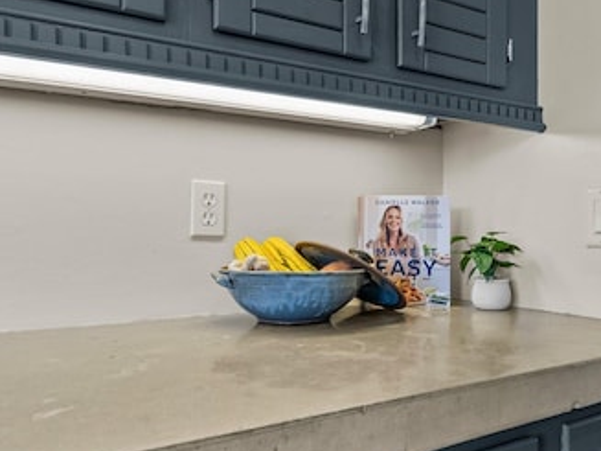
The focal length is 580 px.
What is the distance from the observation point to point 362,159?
58.8 inches

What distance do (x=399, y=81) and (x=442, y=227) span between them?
0.39 meters

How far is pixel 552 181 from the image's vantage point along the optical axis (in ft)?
4.37

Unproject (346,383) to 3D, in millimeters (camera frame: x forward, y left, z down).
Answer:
(683, -56, 188)

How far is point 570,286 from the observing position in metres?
1.28

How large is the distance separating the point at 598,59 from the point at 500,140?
0.98 ft

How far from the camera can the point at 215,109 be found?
50.1 inches

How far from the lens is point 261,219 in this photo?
1335 millimetres

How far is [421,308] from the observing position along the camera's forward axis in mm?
1363

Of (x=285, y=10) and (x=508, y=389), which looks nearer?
(x=508, y=389)

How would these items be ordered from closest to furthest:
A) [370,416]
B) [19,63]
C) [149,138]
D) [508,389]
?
[370,416] → [508,389] → [19,63] → [149,138]

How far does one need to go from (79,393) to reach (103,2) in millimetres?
559

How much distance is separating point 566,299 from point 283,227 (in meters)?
0.67

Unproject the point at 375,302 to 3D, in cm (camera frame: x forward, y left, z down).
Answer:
(130, -17, 18)

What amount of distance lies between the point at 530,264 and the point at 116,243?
0.94 metres

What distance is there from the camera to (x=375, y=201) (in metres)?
1.44

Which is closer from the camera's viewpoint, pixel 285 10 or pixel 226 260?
pixel 285 10

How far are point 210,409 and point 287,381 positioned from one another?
0.13 m

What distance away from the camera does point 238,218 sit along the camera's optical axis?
1.30 meters

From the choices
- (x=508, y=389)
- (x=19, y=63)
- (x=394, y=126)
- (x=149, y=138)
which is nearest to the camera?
(x=508, y=389)

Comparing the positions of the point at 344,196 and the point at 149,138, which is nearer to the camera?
the point at 149,138

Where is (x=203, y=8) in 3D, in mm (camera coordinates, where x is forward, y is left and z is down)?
(968, 152, -345)

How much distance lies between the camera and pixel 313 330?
1.07m
